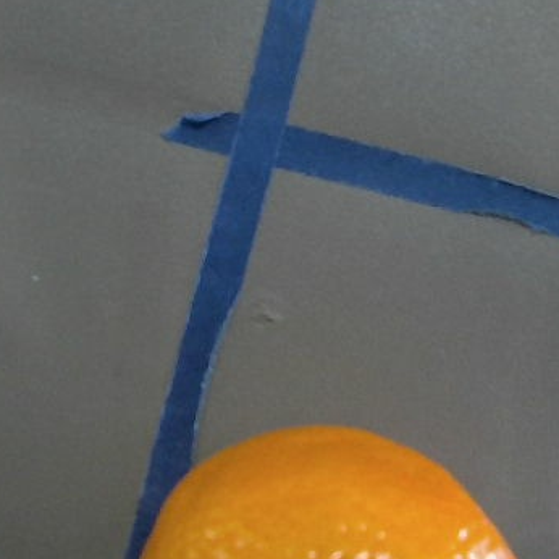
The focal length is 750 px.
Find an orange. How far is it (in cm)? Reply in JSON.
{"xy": [307, 525], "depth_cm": 11.6}
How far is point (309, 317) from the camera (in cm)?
16.5
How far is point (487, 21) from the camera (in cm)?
16.8
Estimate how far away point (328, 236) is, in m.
0.17
